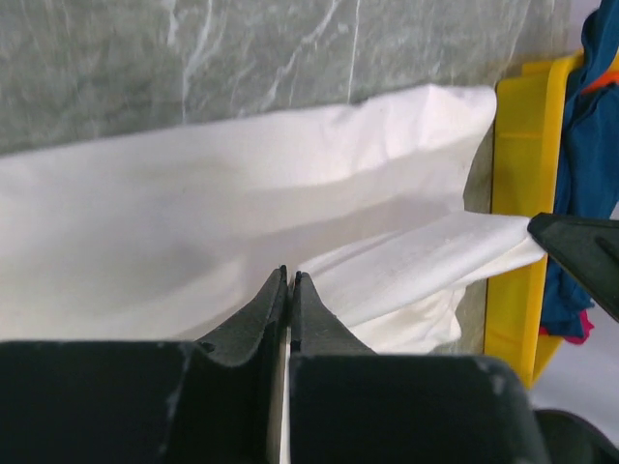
Q1. How far back from the lens is the surface at (331,63) in m? Leave out the unit.
A1. 0.226

Q2. Please compare the surface at (550,57) and the surface at (109,328) and say which is nearer to the camera.
A2. surface at (109,328)

Q3. Which is the more faraway one, the surface at (134,322) or the surface at (575,241)?
A3. surface at (575,241)

Q4. Measure how far the surface at (331,63) and the surface at (109,328) are from each other. Use m. Leave out the unit.
A4. 0.187

Q5. Along the viewing direction, how far away is the surface at (183,325) in m? Leave out the unit.
A5. 0.197

